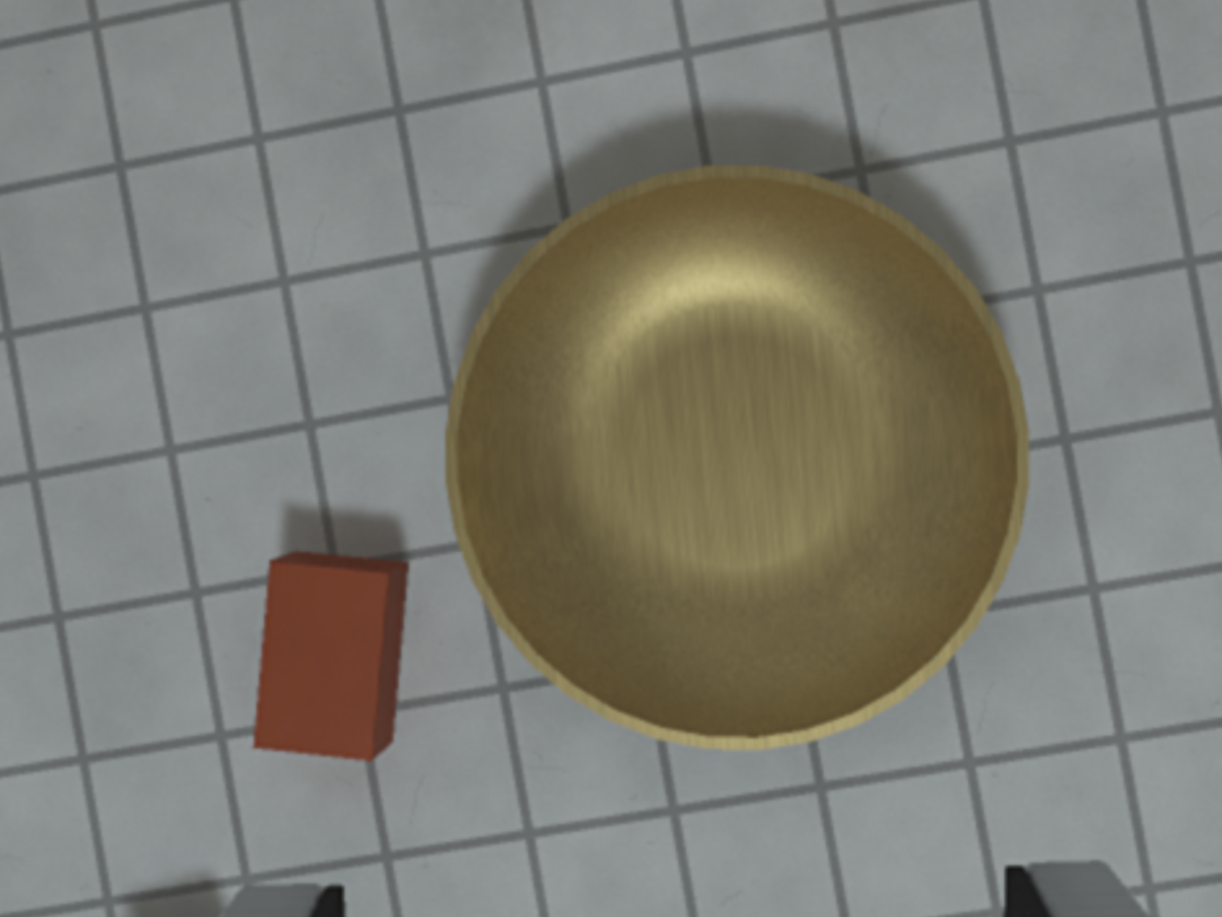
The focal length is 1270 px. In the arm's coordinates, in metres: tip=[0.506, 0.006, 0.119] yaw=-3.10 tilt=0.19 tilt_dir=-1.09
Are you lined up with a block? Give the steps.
Block: pixel (330, 656)
Where the gripper would land: (731, 594)
Error right in the picture ≈ -0.104 m
Error up in the picture ≈ -0.013 m
Picture right, in the arm's axes = (cos(yaw), sin(yaw)) = (cos(-3.10), sin(-3.10)) = (-0.999, -0.042)
Picture up, in the arm's axes = (-sin(yaw), cos(yaw)) = (0.042, -0.999)
Move = error right * picture right + error up * picture up = -0.104 * (-0.999, -0.042) + (-0.013) * (0.042, -0.999) = (0.103, 0.017) m
Goal = tip + move = (0.506, 0.006) + (0.103, 0.017) = (0.609, 0.023) m
Length of the move = sqrt(0.103^2 + 0.017^2) = 0.104 m
Lined up (within 0.02 m)? 0.104 >= 0.02, so no
